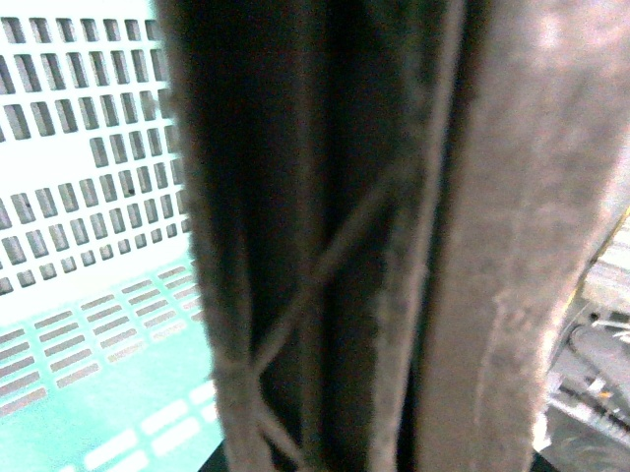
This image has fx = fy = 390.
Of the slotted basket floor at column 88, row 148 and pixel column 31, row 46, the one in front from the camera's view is pixel column 31, row 46.
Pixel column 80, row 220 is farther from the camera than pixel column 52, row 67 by 4.2 centimeters.
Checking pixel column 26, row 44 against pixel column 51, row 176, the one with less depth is pixel column 26, row 44.
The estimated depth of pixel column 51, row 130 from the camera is 23.0 centimeters.
